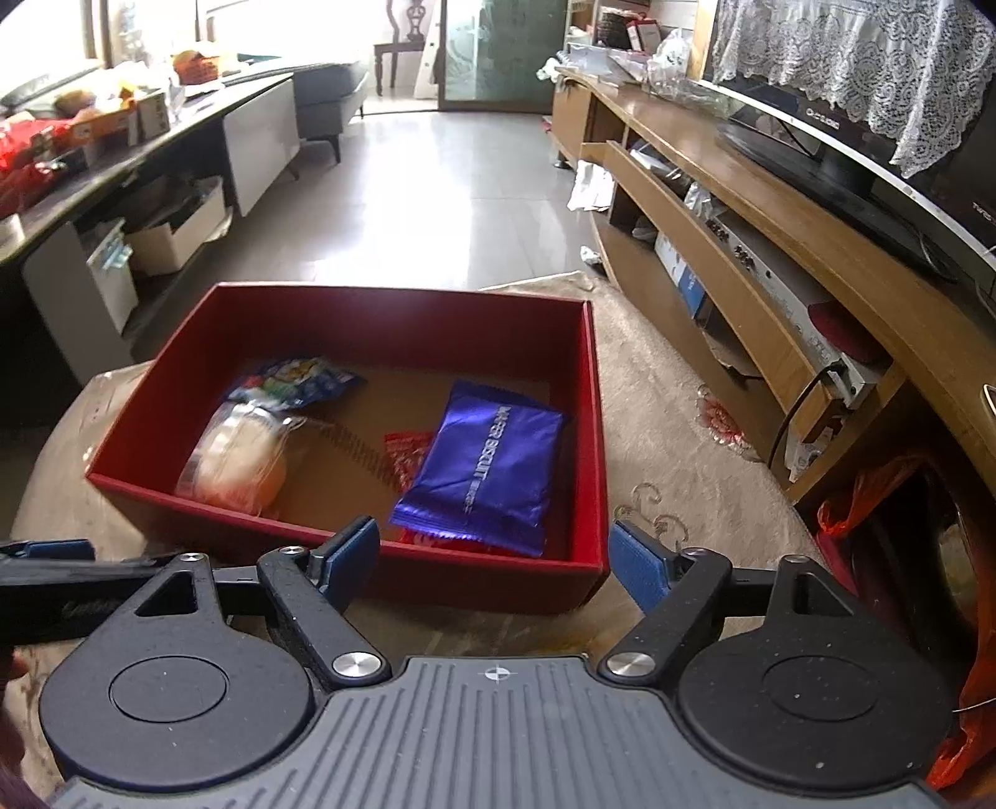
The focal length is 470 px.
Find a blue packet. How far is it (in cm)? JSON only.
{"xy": [482, 481], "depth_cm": 23.2}
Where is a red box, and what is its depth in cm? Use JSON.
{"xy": [537, 341], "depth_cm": 30.7}
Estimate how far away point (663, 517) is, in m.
0.265
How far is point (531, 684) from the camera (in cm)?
5.3
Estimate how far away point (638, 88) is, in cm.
88.7
